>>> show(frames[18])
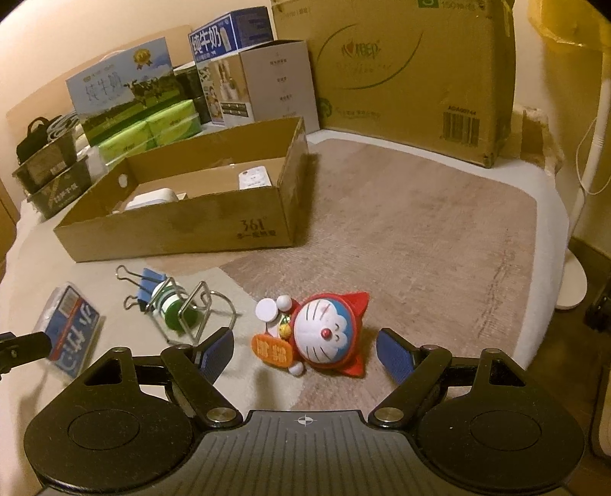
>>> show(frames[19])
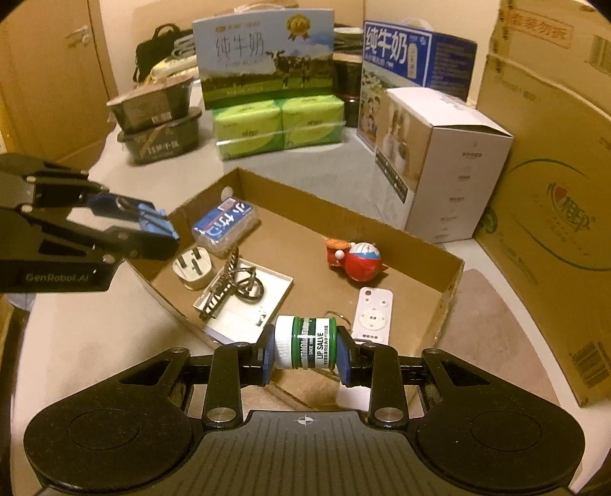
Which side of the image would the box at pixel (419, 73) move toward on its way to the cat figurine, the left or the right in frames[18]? left
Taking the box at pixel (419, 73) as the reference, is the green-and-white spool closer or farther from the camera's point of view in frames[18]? closer
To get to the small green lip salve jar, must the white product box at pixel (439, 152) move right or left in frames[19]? left
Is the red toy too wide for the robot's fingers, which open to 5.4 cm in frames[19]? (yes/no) no
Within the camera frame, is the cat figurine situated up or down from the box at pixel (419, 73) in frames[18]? down
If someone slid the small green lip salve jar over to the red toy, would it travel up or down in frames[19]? up
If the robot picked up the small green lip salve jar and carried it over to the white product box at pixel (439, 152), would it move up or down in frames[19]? up
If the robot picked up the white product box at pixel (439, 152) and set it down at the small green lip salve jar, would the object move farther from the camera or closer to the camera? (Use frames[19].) closer
